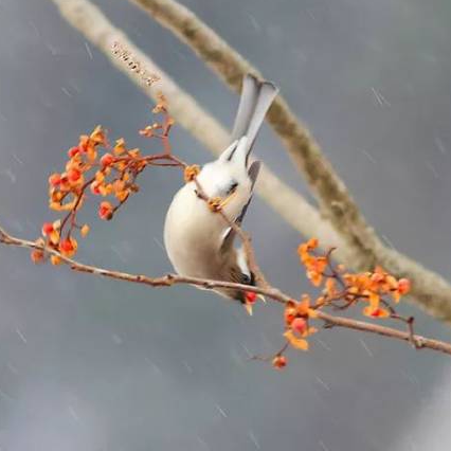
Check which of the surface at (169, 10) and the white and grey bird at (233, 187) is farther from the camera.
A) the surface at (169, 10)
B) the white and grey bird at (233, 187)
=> A
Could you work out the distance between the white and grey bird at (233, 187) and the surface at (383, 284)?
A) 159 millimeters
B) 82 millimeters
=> A
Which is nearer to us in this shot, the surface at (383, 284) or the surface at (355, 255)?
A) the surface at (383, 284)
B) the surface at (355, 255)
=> A
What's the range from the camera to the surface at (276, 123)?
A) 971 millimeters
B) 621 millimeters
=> A
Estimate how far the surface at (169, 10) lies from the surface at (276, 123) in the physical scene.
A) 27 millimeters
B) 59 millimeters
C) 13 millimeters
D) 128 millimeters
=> D
